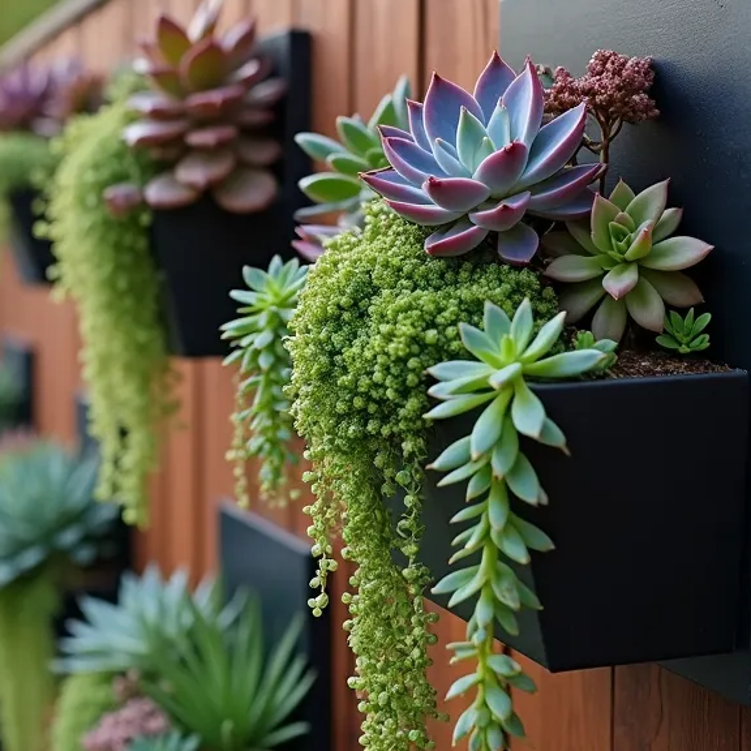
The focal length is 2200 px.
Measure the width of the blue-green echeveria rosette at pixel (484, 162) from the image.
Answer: Approximately 4.1 inches.
